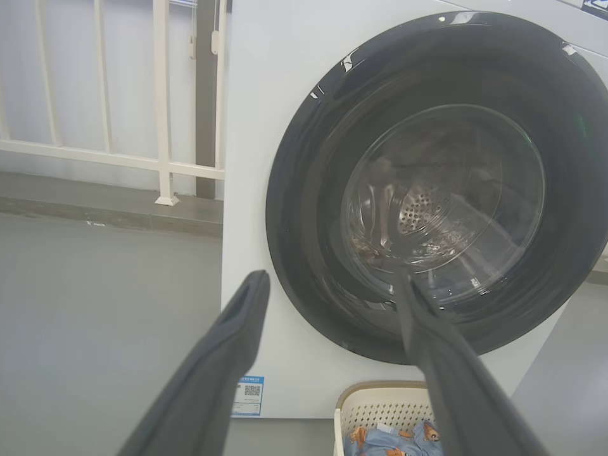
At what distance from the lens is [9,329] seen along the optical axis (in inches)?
28.39

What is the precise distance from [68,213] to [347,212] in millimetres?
1117

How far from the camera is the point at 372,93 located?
0.324m

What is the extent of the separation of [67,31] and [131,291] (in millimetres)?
800

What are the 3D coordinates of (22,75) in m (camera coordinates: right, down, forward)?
(-0.876, -0.476, 1.008)

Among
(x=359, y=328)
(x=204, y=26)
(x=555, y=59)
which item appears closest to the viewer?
(x=555, y=59)

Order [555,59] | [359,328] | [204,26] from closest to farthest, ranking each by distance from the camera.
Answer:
[555,59] < [359,328] < [204,26]

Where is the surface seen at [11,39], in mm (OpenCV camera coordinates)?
(-879, -565, 959)

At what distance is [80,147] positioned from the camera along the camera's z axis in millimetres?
1126

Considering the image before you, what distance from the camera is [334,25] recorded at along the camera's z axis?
1.030 ft

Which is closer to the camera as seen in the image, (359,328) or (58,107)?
(359,328)

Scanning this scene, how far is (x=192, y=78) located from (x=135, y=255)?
23.33 inches

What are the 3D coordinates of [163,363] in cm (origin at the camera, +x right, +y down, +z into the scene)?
(-29.0, 28.3, 68.7)

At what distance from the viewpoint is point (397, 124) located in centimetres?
35.7

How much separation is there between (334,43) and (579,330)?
120.6 centimetres

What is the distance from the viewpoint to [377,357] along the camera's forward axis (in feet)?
1.546

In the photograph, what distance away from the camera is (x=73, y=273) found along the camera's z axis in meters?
0.919

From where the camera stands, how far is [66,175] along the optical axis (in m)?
1.215

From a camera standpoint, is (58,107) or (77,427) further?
(58,107)

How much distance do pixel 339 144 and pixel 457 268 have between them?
0.293m

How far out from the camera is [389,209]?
1.460 feet

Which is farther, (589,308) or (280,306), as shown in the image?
(589,308)

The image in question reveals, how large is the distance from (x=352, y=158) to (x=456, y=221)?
206 millimetres
